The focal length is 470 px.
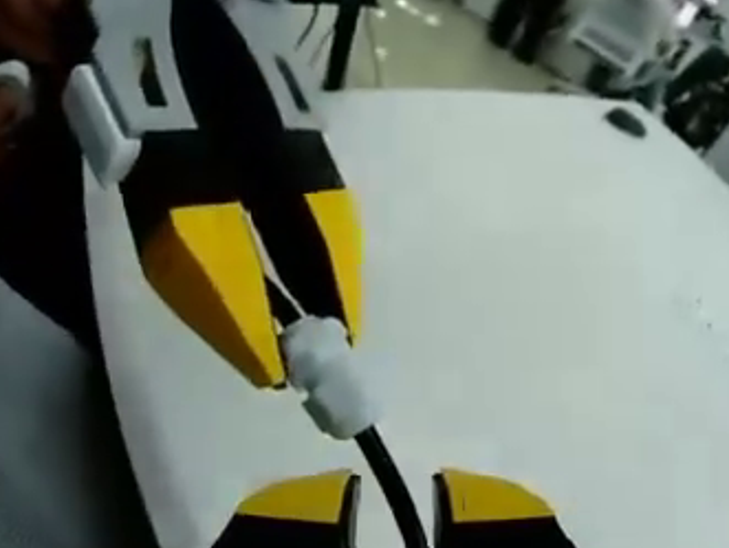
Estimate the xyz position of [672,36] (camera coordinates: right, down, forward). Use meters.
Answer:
(2.050, -1.556, 2.301)

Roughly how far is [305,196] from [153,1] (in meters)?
0.076

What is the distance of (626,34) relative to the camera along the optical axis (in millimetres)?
2337

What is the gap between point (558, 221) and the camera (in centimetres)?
52.5

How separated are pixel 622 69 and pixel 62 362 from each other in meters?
3.142

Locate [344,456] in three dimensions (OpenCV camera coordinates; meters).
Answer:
(-0.013, 0.119, 0.286)

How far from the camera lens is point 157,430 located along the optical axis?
0.265 metres

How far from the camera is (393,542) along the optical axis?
25.4 centimetres

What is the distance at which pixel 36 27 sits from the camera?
119 mm

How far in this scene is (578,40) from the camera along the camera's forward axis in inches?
101.05

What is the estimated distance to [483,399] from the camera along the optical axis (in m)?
0.340

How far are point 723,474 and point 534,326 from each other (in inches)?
10.33

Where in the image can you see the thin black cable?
(406, 522)

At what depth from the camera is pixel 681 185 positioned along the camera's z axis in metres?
0.729

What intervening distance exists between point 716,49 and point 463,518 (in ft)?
9.529

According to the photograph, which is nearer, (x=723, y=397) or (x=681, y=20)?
(x=723, y=397)

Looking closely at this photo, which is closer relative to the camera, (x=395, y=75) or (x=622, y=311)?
(x=622, y=311)
